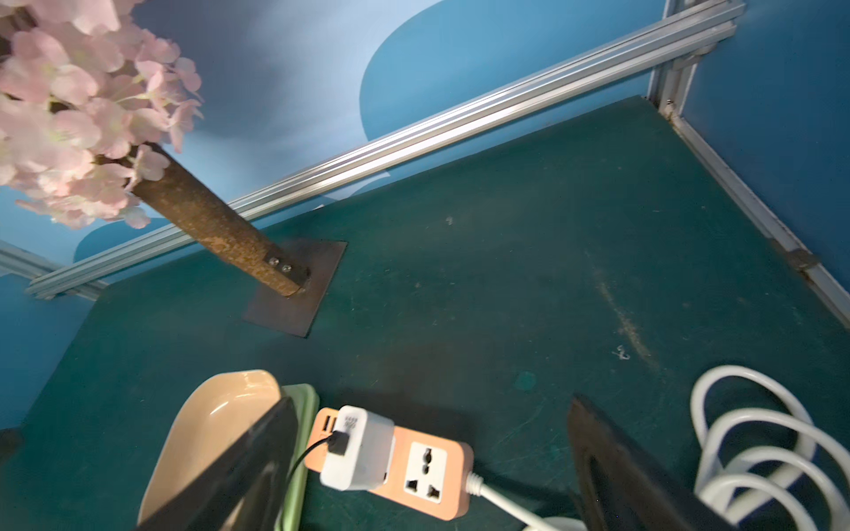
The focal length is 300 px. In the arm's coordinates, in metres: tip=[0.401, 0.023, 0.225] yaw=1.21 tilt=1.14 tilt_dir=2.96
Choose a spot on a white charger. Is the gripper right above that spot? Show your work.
White charger: at (355, 469)
Going straight down, the gripper lands at: (521, 465)
Gap right in the picture ≈ -0.115 m
Gap up in the picture ≈ -0.005 m
Picture right, in the arm's axes = (cos(yaw), sin(yaw)) = (cos(1.21), sin(1.21)) = (0.353, 0.936)
Picture up, in the arm's axes = (-sin(yaw), cos(yaw)) = (-0.936, 0.353)
Move = gap right · picture right + gap up · picture up = -0.115 · (0.353, 0.936) + (-0.005) · (-0.936, 0.353) = (-0.036, -0.109) m
Target = tip + move = (0.401, 0.023) + (-0.036, -0.109) = (0.365, -0.086) m
Length of the move = √((-0.036)² + (-0.109)²) = 0.115 m
Lined up (within 0.02 m)? 0.115 ≥ 0.02, so no
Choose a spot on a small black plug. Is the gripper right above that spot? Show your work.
Small black plug: at (338, 439)
Going straight down, the gripper lands at: (521, 465)
Gap right in the picture ≈ -0.125 m
Gap up in the picture ≈ 0.013 m
Picture right, in the arm's axes = (cos(yaw), sin(yaw)) = (cos(1.21), sin(1.21)) = (0.353, 0.936)
Picture up, in the arm's axes = (-sin(yaw), cos(yaw)) = (-0.936, 0.353)
Move = gap right · picture right + gap up · picture up = -0.125 · (0.353, 0.936) + 0.013 · (-0.936, 0.353) = (-0.056, -0.112) m
Target = tip + move = (0.401, 0.023) + (-0.056, -0.112) = (0.345, -0.089) m
Length of the move = √((-0.056)² + (-0.112)²) = 0.125 m
Lined up (within 0.02 m)? 0.125 ≥ 0.02, so no
